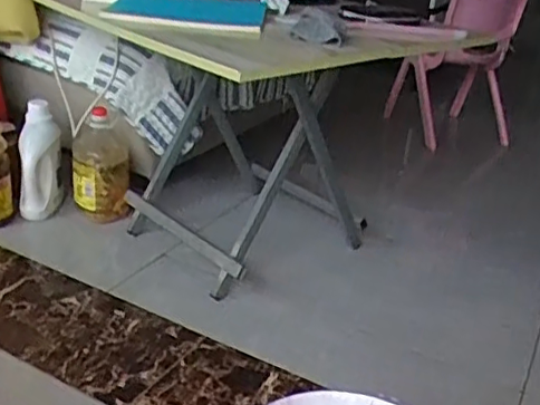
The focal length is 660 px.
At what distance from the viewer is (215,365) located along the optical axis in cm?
116.3

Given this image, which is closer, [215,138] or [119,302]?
[119,302]

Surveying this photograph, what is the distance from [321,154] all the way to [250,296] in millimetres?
352

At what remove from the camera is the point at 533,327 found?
133.6cm

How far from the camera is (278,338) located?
1294 millimetres

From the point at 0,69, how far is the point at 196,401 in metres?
1.029

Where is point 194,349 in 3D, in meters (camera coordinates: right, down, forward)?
(-0.136, 0.266, 1.194)

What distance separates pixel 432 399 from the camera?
47.11 inches

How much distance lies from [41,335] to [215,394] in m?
0.343

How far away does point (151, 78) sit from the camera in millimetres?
1515

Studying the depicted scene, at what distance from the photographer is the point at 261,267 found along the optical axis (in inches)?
59.24

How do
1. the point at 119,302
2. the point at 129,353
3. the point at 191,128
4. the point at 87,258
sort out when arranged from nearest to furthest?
the point at 129,353
the point at 119,302
the point at 87,258
the point at 191,128

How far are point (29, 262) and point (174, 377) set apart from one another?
48.0 cm

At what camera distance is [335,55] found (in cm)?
103.4

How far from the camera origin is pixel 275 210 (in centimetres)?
160.6

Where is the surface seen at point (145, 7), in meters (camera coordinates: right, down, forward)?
(-0.260, -0.408, 1.377)

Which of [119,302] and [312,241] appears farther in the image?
[312,241]

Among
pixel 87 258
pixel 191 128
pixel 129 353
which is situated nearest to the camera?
pixel 129 353

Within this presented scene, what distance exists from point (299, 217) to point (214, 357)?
1.711ft

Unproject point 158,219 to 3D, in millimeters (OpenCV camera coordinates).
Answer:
(-245, 37, 1458)

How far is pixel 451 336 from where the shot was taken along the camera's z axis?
127.5cm

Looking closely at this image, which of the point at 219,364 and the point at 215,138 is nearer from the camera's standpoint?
the point at 219,364

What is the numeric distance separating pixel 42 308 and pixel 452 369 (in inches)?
30.68
